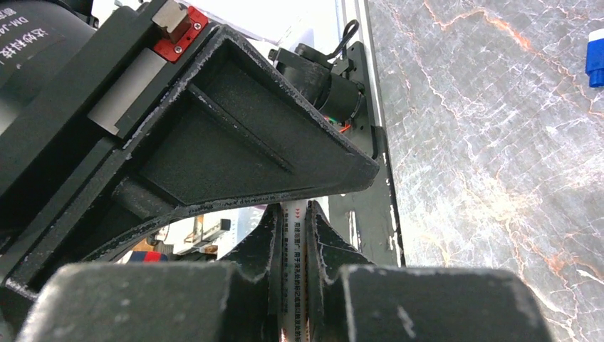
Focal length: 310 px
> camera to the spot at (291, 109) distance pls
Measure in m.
0.118 metres
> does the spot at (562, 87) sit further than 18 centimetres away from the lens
Yep
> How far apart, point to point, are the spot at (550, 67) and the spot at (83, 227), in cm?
33.5 centimetres
